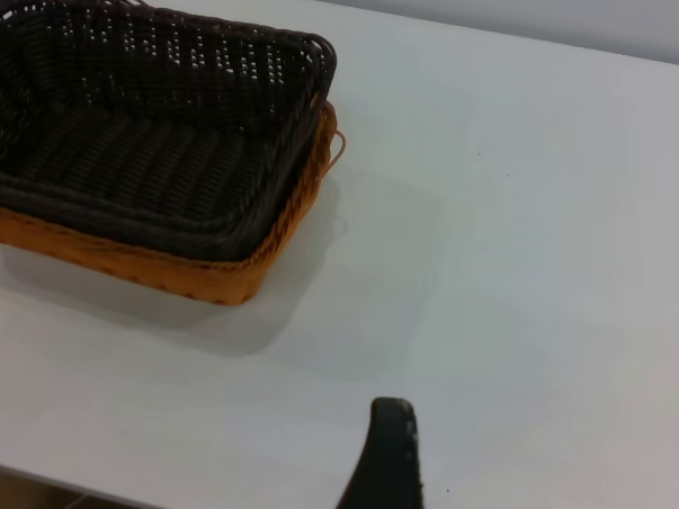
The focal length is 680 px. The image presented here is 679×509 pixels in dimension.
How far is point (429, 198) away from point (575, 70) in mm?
256

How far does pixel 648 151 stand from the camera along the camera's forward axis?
676 millimetres

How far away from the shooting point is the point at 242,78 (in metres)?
0.58

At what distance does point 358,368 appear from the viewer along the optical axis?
526 mm

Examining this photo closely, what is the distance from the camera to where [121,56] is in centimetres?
60.6

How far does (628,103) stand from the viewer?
721 mm

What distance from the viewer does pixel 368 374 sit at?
52.4 centimetres

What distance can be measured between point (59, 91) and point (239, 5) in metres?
0.28

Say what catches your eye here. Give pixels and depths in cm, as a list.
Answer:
- brown basket [142,264]: 49.3 cm
- black basket [142,151]: 62.2 cm

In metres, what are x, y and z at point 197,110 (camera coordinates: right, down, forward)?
(-0.128, -0.130, 0.621)

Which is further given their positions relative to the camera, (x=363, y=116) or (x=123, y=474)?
(x=363, y=116)

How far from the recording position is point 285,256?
0.59m

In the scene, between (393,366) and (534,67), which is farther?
(534,67)

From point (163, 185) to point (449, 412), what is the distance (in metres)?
0.31

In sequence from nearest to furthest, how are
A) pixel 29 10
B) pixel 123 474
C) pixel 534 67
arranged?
pixel 123 474 < pixel 29 10 < pixel 534 67

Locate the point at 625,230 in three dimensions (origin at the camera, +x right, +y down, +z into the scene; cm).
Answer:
(25.2, -2.1, 61.4)

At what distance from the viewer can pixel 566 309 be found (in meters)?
0.56

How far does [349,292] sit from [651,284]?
251 mm
